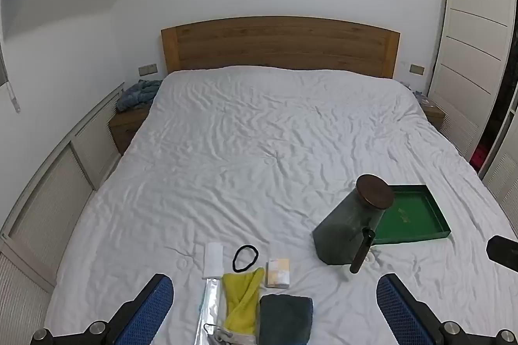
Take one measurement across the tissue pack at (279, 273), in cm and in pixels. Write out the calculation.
Actual span ≈ 5.6 cm
Endpoints: (265, 273), (289, 273)
Apparent span = 289 − 265 = 24 px
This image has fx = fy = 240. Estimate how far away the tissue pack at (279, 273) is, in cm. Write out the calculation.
Distance = focal length × actual span / apparent span = 240 × 5.6 / 24 = 56.0 cm
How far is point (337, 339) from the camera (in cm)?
43.7
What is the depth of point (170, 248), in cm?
57.8
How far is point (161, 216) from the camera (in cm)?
65.3
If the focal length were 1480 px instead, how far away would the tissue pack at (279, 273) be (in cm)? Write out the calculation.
Distance = focal length × actual span / apparent span = 1480 × 5.6 / 24 = 345.3 cm
